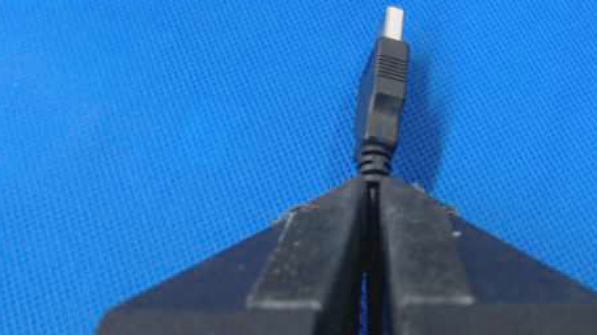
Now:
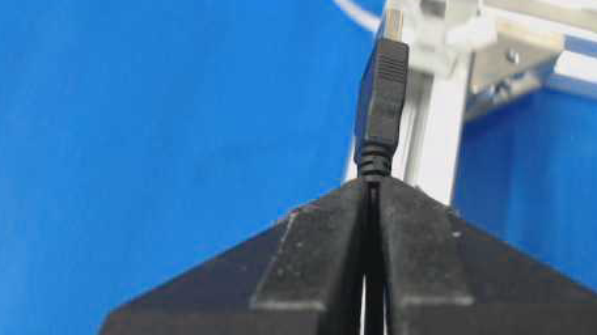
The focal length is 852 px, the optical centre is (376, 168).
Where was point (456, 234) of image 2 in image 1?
on the gripper
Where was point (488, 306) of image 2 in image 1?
on the gripper
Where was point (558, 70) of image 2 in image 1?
out of view
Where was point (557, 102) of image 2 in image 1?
out of view
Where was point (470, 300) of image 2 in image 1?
on the gripper
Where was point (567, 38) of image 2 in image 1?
out of view
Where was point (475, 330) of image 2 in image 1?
on the gripper
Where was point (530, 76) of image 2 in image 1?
out of view
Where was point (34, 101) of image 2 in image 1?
out of view
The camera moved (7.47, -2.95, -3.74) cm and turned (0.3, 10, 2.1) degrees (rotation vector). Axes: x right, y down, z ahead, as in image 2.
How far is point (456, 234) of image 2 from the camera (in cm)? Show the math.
Same point in image 1: it moves with the camera, so can't triangulate
Estimated depth ≈ 10.8 cm
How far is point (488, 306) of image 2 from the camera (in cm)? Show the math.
Same point in image 1: it moves with the camera, so can't triangulate
Estimated depth ≈ 8.5 cm
